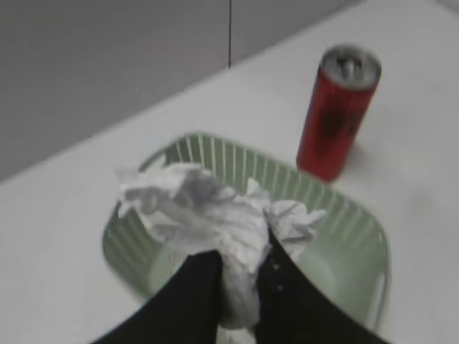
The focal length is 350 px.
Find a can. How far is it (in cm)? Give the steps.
Pixel: (349, 69)
Opposite edges: (310, 102), (361, 121)
Span in the image = sqrt((361 - 310)**2 + (121 - 102)**2) = 54 px
Real span ~ 5.0 cm
Distance = focal length * real span / span in the image = 350 * 5.0 / 54 = 32.4 cm
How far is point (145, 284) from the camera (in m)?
0.326
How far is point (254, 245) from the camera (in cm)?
9.7
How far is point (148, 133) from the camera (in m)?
0.455
